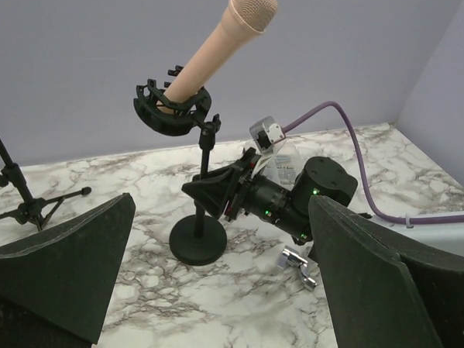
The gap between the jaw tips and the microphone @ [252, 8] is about twenty-four centimetres.
